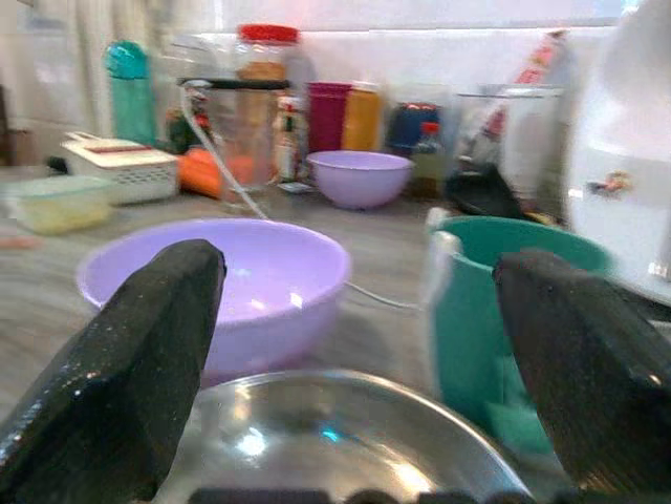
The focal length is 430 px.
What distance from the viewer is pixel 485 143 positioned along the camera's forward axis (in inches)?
23.45

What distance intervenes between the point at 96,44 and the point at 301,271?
0.980 metres

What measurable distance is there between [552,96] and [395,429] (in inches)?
20.57

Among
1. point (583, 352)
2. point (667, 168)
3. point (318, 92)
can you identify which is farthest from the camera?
point (318, 92)

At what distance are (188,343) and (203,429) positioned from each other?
4.61 inches

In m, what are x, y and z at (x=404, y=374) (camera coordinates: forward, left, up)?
(0.252, -0.041, -0.076)

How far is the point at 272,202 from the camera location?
60.1cm

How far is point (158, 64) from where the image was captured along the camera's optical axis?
0.953m

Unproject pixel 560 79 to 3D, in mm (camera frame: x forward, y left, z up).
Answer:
(571, -305, 225)

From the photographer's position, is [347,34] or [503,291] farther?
[347,34]

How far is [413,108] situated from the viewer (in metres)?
0.638

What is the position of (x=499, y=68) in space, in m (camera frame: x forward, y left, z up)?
(0.628, -0.245, 0.262)

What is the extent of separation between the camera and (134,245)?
26.3cm

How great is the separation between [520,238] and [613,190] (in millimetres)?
189

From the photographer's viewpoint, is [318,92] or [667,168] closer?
[667,168]

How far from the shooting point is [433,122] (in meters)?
0.629

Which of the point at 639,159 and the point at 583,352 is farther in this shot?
the point at 639,159

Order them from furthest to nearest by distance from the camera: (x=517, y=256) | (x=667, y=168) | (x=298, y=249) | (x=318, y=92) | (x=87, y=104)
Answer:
(x=87, y=104)
(x=318, y=92)
(x=667, y=168)
(x=298, y=249)
(x=517, y=256)

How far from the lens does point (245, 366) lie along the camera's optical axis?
0.197 metres

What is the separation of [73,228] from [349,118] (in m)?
0.416

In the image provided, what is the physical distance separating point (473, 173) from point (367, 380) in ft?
1.425

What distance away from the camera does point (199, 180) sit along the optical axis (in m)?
0.613

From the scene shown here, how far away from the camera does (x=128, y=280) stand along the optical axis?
0.237 ft
